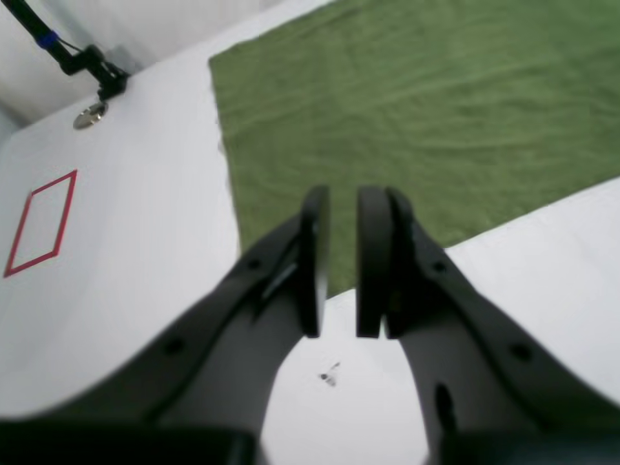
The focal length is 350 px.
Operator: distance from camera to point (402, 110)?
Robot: 37.1cm
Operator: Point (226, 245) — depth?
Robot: 37.5cm
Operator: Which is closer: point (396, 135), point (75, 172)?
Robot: Point (396, 135)
